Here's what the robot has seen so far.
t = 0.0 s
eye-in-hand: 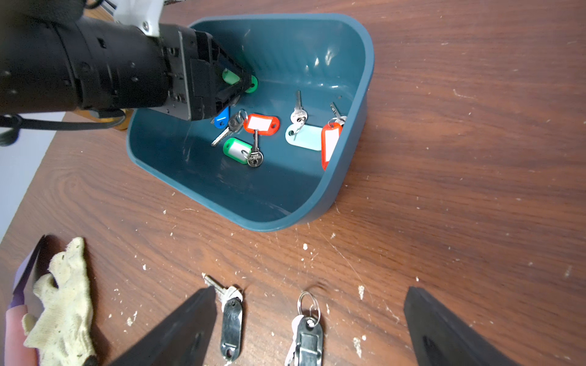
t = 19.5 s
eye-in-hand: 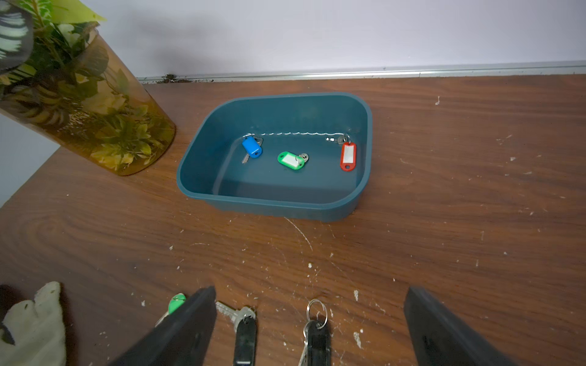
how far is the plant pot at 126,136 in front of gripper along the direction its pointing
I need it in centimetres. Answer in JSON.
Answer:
{"answer_cm": 29.4}
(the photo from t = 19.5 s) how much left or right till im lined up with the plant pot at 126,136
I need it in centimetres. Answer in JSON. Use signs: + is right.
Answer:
{"right_cm": -31.0}
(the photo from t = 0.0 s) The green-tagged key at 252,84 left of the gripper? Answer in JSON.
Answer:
{"answer": true}
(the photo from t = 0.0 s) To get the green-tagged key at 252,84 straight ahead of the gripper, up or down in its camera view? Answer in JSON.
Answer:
{"answer": "up"}
